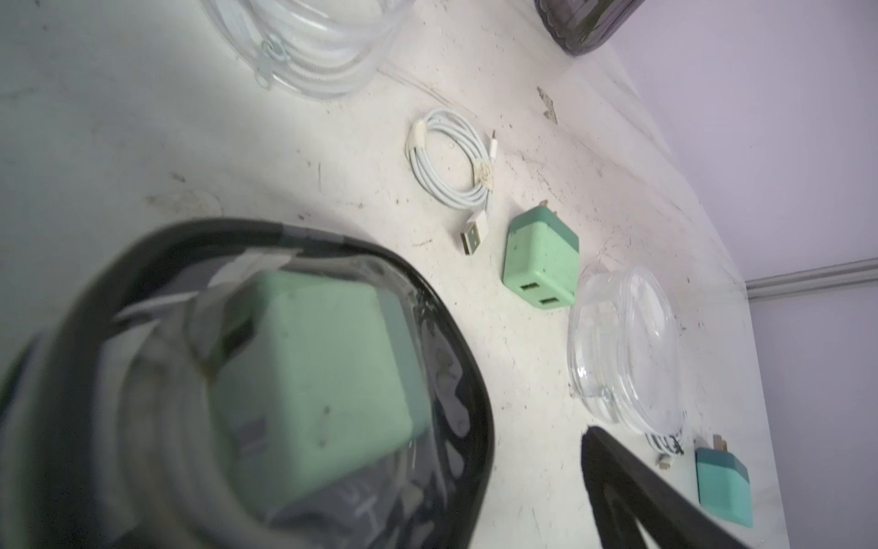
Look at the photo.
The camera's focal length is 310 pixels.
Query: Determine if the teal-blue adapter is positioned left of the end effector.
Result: No.
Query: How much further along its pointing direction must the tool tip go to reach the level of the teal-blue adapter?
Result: 3.7 inches.
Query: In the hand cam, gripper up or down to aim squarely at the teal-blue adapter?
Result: Down.
